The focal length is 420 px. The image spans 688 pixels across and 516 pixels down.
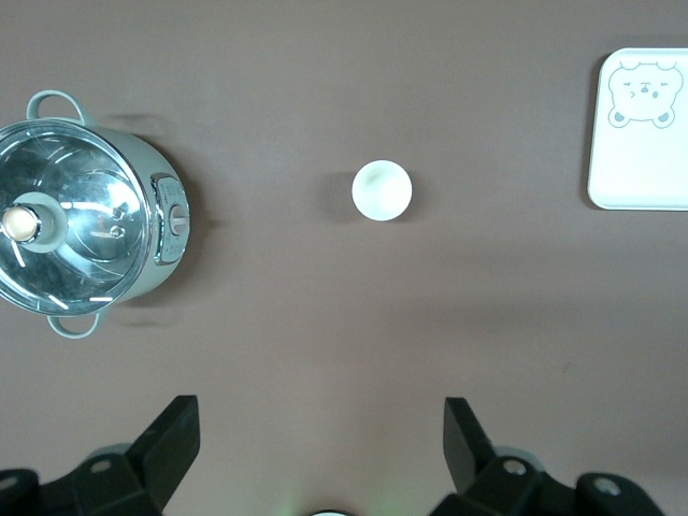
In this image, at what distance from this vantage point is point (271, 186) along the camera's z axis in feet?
2.056

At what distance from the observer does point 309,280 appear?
64.6cm

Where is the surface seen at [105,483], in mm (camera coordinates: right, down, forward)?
(-59, 54, 101)

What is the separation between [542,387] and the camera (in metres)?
0.661

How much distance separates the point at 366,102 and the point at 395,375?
0.421 m

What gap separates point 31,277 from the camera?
1.761 ft

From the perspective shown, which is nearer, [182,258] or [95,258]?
[95,258]

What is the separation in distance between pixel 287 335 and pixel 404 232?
0.245 meters

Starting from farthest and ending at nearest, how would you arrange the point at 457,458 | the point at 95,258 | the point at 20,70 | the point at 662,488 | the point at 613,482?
the point at 662,488 → the point at 20,70 → the point at 95,258 → the point at 457,458 → the point at 613,482

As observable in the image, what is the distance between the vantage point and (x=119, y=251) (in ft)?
1.863

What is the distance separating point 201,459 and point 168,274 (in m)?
0.332

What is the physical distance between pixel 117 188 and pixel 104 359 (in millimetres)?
295

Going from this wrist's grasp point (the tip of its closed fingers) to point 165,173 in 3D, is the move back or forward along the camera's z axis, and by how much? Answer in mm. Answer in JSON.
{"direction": "forward", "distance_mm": 394}

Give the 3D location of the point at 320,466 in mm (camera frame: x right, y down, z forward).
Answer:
(-44, 340, 694)

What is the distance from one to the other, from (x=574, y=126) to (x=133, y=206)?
631 mm

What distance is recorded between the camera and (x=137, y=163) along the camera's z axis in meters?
0.510

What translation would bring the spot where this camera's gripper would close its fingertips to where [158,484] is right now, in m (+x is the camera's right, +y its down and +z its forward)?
(-0.045, 0.003, -0.042)

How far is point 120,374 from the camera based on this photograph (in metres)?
0.680

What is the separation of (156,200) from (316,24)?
1.097 feet

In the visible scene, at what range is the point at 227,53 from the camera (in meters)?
0.599

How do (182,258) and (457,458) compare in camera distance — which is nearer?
(457,458)

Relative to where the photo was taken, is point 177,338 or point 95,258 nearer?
point 95,258

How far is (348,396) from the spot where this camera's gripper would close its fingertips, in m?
0.532

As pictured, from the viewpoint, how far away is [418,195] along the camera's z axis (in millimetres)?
622

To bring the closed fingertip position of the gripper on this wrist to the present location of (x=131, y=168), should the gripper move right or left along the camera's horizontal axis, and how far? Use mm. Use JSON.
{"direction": "left", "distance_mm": 249}

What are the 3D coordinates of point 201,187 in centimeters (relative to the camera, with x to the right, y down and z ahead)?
(-22.1, -11.4, 63.0)

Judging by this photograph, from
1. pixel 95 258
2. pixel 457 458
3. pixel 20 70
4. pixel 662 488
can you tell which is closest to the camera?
pixel 457 458
